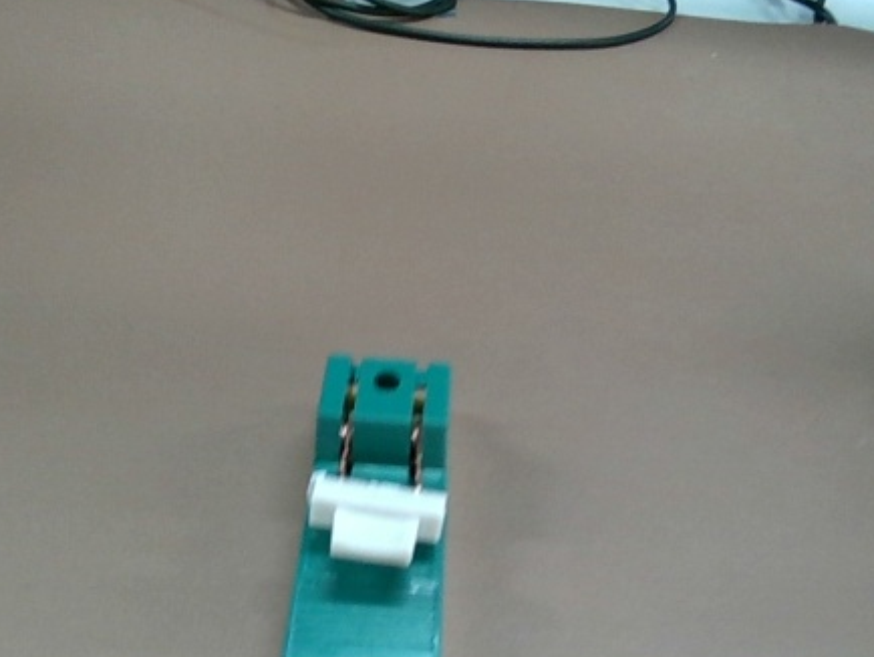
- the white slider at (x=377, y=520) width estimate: 2.4 cm
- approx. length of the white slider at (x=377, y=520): 3.8 cm
